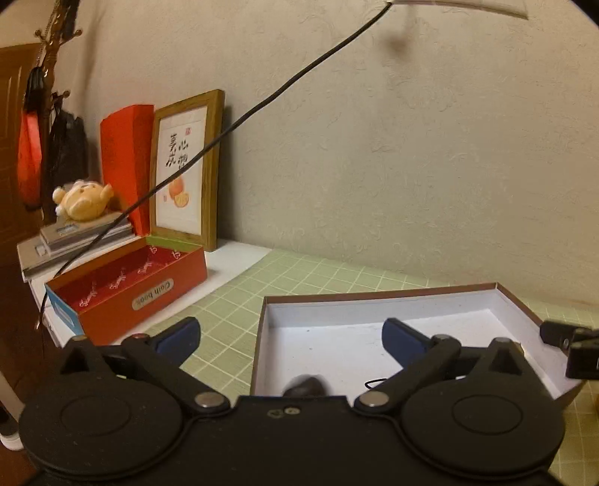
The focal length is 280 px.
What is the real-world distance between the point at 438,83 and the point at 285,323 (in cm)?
43.3

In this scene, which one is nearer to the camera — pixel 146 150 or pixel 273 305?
pixel 273 305

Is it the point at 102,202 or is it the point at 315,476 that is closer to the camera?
the point at 315,476

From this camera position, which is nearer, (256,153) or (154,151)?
(256,153)

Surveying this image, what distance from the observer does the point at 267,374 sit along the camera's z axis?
260mm

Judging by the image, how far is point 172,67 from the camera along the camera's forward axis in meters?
0.58

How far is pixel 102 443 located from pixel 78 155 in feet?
4.04

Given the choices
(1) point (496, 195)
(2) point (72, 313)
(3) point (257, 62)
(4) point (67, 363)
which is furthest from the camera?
(3) point (257, 62)

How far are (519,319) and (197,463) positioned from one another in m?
0.39

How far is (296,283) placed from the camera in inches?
17.24

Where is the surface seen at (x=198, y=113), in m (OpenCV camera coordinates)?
(-0.210, -0.309, 0.533)

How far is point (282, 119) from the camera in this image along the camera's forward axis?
49.9 centimetres

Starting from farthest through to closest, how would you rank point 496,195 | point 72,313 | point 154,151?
point 154,151, point 496,195, point 72,313

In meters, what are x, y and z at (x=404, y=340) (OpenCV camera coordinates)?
(0.050, 0.039, 0.114)

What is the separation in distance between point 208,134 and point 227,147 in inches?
2.65

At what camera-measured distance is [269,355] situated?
11.17 inches

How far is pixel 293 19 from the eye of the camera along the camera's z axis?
40.2 centimetres

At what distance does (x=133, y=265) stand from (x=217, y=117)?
1.134ft

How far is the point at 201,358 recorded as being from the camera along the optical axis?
28.2 cm

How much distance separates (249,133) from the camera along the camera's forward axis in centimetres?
54.5

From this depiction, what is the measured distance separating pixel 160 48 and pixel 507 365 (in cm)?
95.0

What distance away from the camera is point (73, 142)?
0.78 metres

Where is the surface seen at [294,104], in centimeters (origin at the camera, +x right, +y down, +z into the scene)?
(0.0, -28.4, 47.5)
